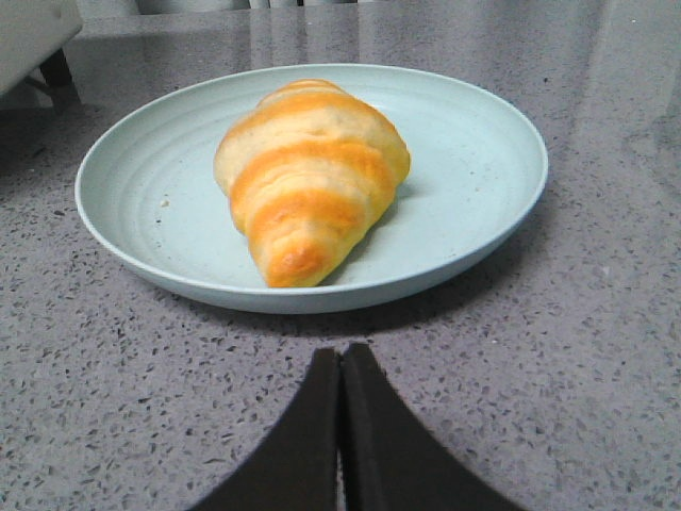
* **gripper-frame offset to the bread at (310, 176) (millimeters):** 12 to the left; 27 up; 92 forward
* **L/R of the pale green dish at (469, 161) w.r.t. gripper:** right
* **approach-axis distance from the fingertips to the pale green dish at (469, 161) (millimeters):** 159
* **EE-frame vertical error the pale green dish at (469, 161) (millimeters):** 18 up
